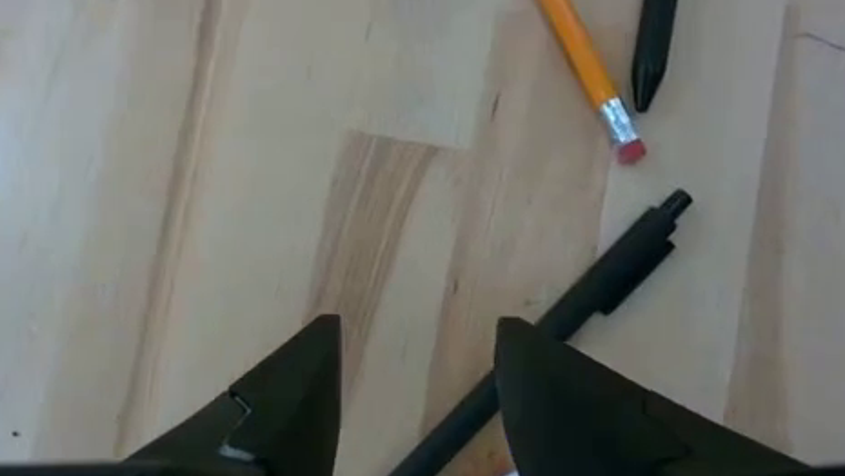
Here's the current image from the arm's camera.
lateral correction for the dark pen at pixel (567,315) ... 0.052 m right
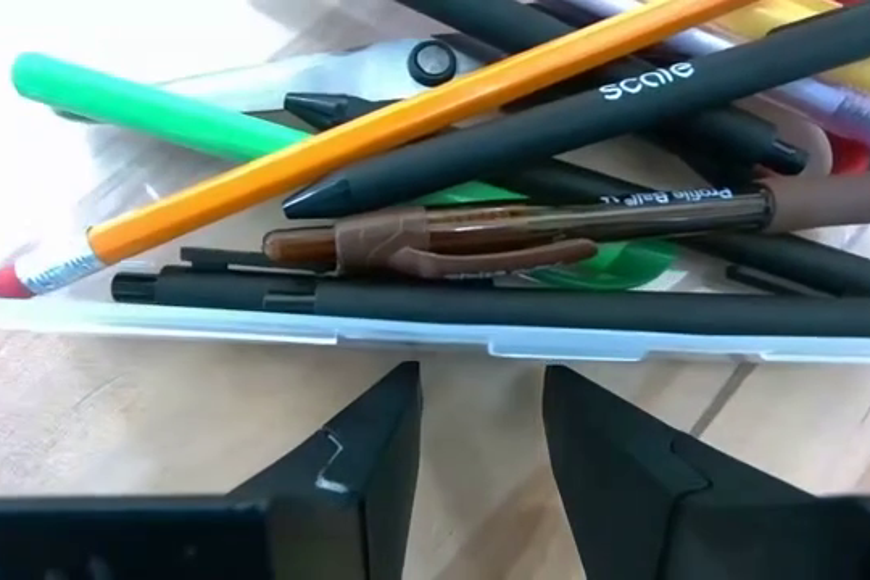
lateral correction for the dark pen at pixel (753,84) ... 0.043 m right
